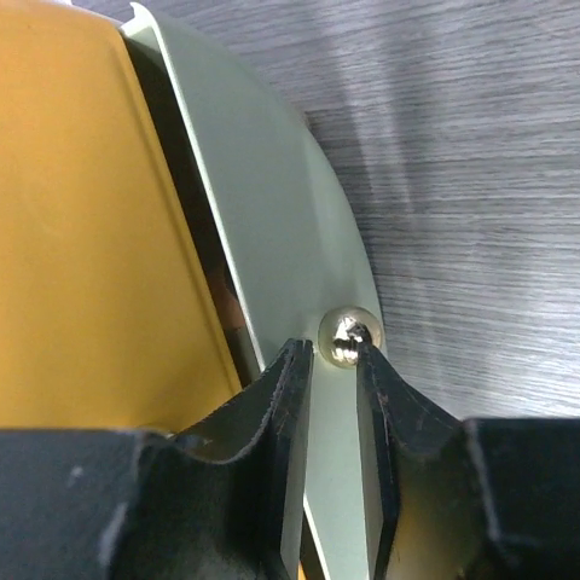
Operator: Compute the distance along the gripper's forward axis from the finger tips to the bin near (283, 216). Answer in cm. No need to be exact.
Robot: 3 centimeters along the approach axis.
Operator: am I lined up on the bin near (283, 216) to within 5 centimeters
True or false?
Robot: true
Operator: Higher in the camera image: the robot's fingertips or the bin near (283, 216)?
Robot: In the camera image, the bin near (283, 216) appears higher than the robot's fingertips.
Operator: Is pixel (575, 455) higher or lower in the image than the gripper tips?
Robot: In the image, pixel (575, 455) appears lower than the gripper tips.
